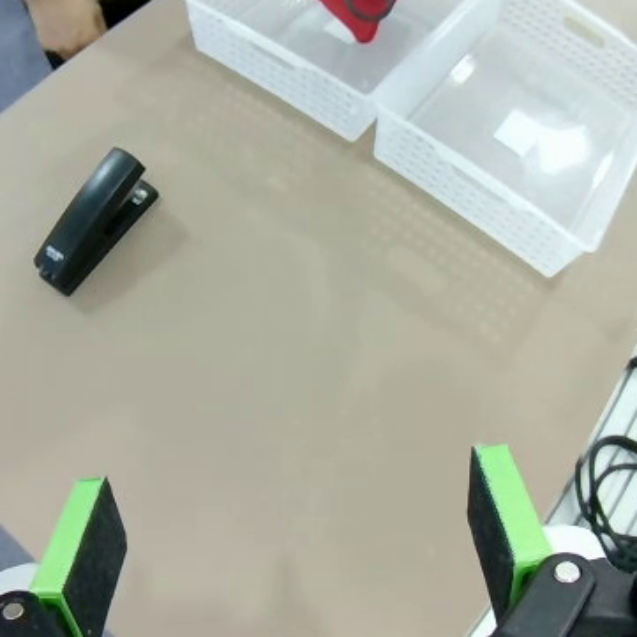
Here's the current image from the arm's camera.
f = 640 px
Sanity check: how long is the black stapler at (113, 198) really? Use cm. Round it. about 12 centimetres
